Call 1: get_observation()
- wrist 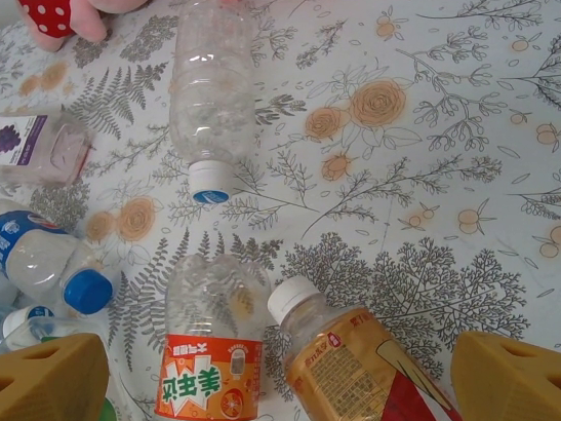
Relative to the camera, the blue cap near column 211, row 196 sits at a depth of twenty-eight centimetres.
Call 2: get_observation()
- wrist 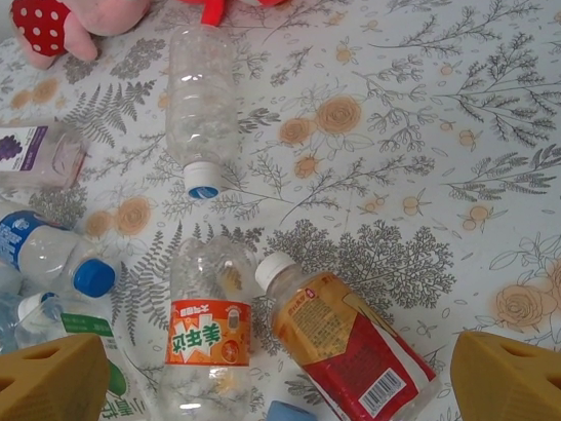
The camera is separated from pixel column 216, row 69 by thirty-six centimetres.
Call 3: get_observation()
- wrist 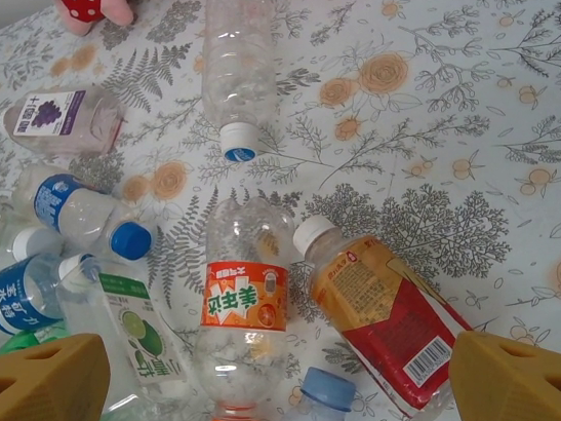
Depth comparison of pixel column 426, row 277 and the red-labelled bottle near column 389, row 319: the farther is pixel column 426, row 277.
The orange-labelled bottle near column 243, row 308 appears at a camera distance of twenty-five centimetres.
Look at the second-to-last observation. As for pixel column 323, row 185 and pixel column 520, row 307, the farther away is pixel column 323, row 185.
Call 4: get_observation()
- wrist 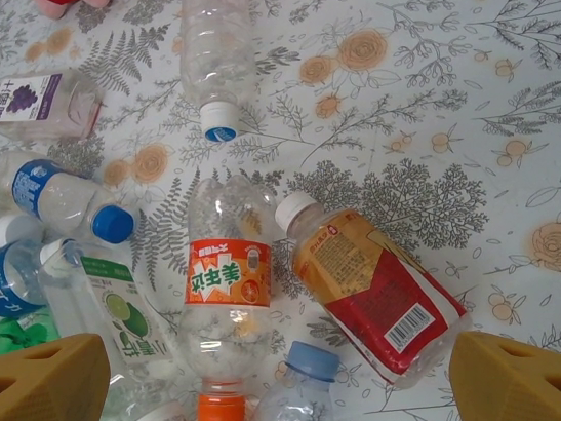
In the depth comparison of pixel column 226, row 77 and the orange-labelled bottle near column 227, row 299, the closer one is the orange-labelled bottle near column 227, row 299.
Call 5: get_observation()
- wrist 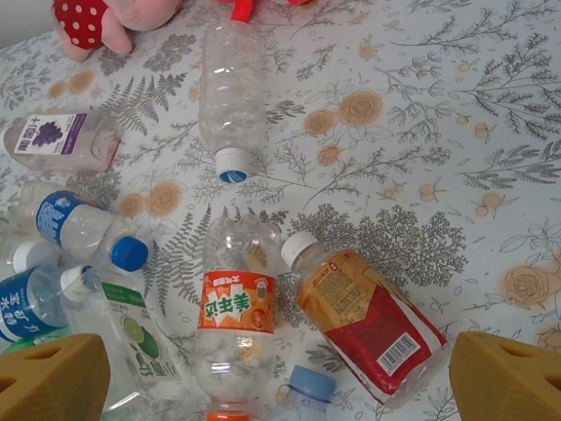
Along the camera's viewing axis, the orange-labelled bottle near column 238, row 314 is twenty-eight centimetres out.
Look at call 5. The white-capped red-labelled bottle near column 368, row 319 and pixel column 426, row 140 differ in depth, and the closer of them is the white-capped red-labelled bottle near column 368, row 319.
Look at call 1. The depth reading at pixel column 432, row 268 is twenty-four centimetres.
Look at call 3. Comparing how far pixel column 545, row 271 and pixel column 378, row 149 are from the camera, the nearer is pixel column 545, row 271.
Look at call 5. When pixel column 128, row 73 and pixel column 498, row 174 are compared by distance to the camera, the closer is pixel column 498, row 174.
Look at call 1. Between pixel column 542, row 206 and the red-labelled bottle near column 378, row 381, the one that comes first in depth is the red-labelled bottle near column 378, row 381.
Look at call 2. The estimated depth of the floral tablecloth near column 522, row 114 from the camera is thirty-one centimetres.
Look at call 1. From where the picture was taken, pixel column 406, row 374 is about eighteen centimetres away.
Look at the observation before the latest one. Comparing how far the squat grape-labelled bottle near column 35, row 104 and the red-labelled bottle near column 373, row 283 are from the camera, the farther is the squat grape-labelled bottle.
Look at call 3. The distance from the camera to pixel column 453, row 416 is twenty-four centimetres.
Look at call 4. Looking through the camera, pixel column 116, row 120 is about forty-one centimetres away.
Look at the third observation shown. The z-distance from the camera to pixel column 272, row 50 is thirty-five centimetres.
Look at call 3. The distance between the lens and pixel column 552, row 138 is twenty-seven centimetres.
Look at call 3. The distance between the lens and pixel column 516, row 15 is thirty centimetres.
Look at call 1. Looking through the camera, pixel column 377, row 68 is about thirty centimetres away.
